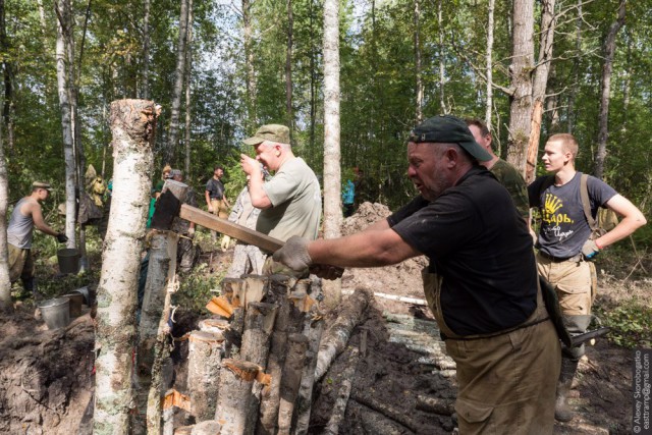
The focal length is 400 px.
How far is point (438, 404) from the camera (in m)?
3.70
